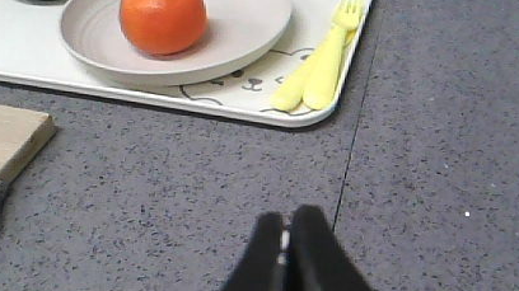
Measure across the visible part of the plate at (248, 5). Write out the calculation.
True size ≈ 19.4 cm
Edge pixels: (61, 36), (292, 7)
Apparent size = √((292 - 61)² + (36 - 7)²) = 233 px
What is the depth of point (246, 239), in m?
0.37
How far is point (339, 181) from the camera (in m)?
0.41
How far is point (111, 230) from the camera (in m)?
0.38
